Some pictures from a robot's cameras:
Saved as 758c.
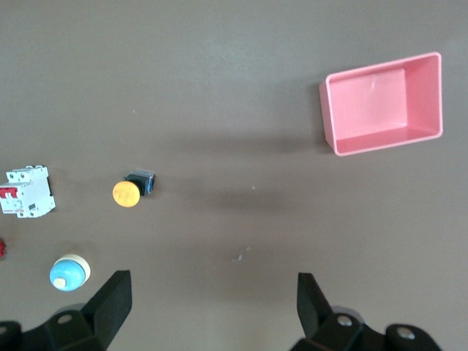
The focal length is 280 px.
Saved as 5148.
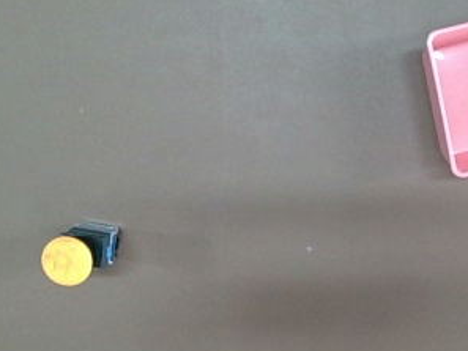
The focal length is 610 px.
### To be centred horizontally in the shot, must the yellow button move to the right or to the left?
right

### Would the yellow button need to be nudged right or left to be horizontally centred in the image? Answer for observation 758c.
right

